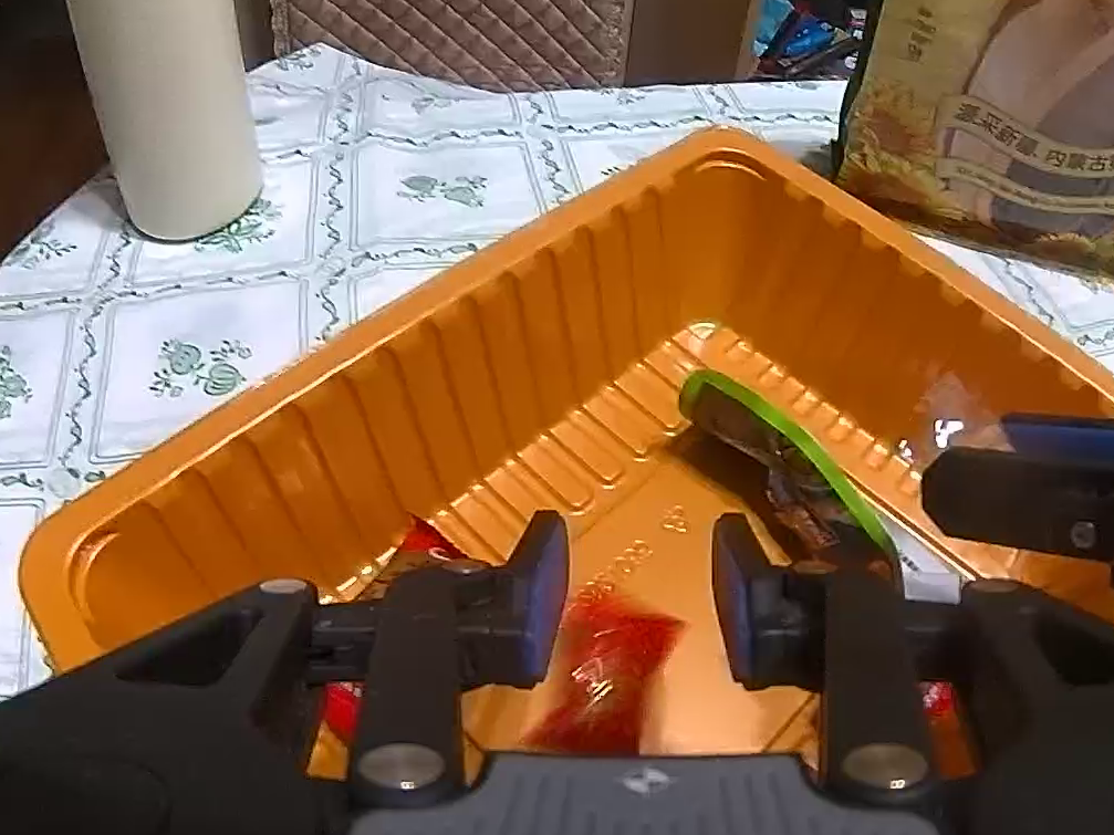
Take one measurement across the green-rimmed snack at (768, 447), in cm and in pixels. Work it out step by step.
Real size ≈ 7.2 cm
Edge pixels: (698, 369), (855, 546)
Apparent size = √((855 - 698)² + (546 - 369)²) = 237 px
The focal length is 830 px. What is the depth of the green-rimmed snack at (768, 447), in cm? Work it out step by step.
Depth = focal length × real size / apparent size = 830 × 7.2 / 237 = 25.2 cm
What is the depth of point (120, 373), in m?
0.27
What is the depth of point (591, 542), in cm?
25.1
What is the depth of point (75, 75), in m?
1.68
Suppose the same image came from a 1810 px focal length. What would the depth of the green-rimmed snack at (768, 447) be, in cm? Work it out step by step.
Depth = focal length × real size / apparent size = 1810 × 7.2 / 237 = 55.0 cm
